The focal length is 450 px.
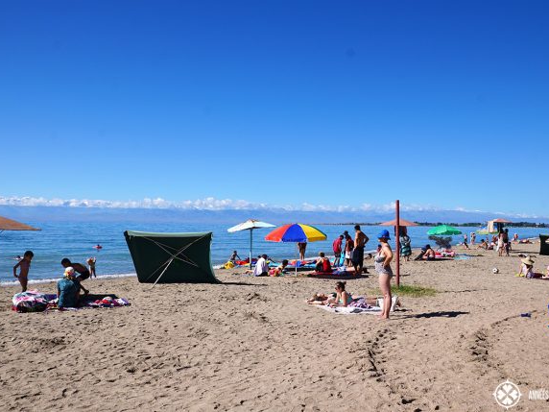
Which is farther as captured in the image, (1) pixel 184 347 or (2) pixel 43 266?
(2) pixel 43 266

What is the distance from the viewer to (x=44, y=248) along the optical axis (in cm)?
3714

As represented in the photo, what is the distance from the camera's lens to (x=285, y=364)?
5845mm

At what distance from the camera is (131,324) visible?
825 cm

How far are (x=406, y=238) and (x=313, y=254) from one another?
13.4m

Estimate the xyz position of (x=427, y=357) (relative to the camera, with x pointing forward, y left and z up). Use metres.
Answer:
(5.90, -2.03, -2.02)

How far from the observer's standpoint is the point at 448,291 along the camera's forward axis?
1217 cm

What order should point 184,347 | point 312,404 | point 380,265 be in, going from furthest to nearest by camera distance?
point 380,265
point 184,347
point 312,404

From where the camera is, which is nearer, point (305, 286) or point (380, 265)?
point (380, 265)

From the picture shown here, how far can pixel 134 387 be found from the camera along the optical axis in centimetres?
517

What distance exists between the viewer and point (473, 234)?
39455 mm

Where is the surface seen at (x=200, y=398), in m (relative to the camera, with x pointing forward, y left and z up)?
(4.79, 0.79, -2.05)

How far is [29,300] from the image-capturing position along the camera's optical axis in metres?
9.19

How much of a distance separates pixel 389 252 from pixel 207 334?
3.50m

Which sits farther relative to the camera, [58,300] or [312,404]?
[58,300]

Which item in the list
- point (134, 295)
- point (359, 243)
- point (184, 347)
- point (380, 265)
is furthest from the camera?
point (359, 243)

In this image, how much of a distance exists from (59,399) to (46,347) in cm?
212

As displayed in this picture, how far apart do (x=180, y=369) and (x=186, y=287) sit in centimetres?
735

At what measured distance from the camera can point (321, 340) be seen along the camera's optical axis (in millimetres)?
6982

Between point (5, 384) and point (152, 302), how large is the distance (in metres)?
5.22

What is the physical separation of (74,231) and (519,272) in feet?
223

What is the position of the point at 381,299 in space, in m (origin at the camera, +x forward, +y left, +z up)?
(9.19, -2.21, -1.92)

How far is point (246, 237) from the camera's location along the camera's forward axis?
61403 millimetres
